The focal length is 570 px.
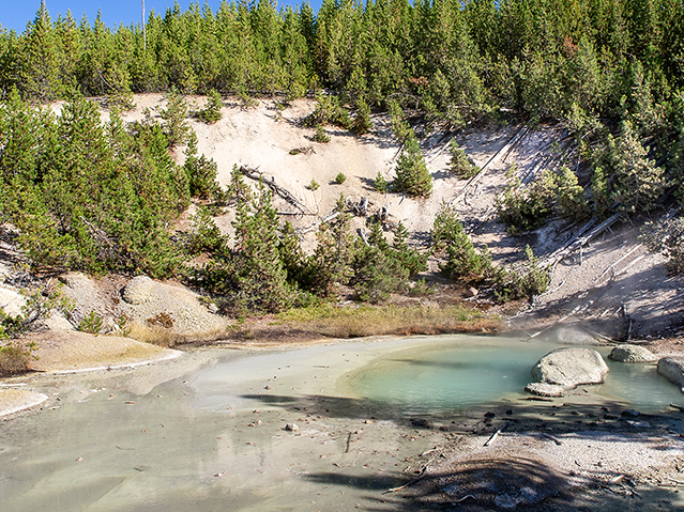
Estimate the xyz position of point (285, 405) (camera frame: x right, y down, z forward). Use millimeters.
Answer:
(-1186, 3156, 12441)

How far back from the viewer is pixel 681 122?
2821 cm

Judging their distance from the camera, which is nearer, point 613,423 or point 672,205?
point 613,423

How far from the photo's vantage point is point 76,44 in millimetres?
44821

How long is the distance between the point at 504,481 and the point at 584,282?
750 inches

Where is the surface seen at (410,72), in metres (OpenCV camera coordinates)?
(5.96, -16.00, 48.43)

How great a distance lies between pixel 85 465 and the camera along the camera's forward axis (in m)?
9.35

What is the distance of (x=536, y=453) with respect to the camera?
8526mm

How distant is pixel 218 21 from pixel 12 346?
50.1m

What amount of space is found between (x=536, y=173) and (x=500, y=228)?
5653 mm

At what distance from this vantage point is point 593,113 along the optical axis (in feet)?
117

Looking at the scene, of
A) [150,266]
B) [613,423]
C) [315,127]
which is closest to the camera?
[613,423]

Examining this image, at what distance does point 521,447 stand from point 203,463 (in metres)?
4.92

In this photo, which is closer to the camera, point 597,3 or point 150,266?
point 150,266

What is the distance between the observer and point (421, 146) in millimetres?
43492

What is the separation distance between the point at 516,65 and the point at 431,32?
11.0m

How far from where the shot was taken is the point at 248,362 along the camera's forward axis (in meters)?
17.6

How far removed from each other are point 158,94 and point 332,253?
85.4 ft

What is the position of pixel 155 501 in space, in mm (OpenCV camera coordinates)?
(-2437, 3220, 7874)

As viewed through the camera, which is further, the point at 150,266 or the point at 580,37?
the point at 580,37

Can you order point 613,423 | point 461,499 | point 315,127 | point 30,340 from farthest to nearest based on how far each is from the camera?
point 315,127 → point 30,340 → point 613,423 → point 461,499

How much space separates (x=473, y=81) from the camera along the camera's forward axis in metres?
42.0

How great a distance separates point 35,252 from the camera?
22.1 m
